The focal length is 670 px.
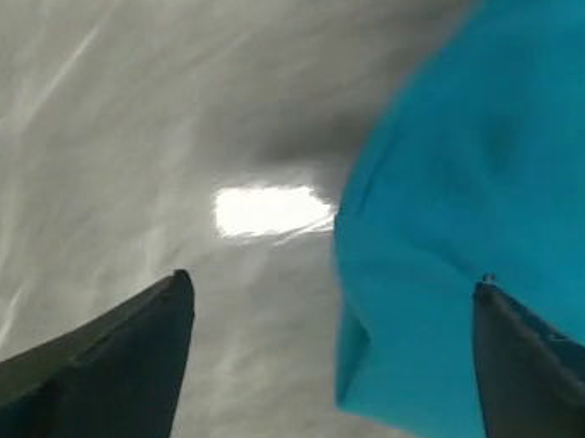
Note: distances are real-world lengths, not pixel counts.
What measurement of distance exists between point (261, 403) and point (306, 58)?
0.132 meters

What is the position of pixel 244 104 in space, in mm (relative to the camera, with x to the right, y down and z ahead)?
(-15, -38, 224)

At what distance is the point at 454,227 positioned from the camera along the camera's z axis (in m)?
0.229

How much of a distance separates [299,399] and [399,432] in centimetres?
4.2

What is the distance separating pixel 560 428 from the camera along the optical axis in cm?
8.2

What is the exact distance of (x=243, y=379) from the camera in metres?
0.259

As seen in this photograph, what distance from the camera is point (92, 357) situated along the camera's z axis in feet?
0.326

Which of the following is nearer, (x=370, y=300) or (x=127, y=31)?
(x=127, y=31)

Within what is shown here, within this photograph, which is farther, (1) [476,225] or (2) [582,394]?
(1) [476,225]

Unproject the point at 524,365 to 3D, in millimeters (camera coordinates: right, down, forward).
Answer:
(36, 23, 100)

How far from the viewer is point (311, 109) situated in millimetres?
222

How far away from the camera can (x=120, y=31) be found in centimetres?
22.0

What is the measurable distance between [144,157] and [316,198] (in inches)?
2.37

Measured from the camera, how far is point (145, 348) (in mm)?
119

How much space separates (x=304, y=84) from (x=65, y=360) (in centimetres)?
14.2

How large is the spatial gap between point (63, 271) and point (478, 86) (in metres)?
0.161

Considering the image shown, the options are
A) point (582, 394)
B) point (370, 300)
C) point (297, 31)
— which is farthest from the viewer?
point (370, 300)

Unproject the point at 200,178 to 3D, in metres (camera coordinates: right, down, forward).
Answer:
(-0.031, -0.014, 0.234)

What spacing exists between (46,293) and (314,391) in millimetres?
106

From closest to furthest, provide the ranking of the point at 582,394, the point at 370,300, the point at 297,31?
the point at 582,394, the point at 297,31, the point at 370,300

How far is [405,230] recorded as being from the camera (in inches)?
9.10

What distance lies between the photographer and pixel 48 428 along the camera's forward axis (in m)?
0.084

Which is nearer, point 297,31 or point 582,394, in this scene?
point 582,394
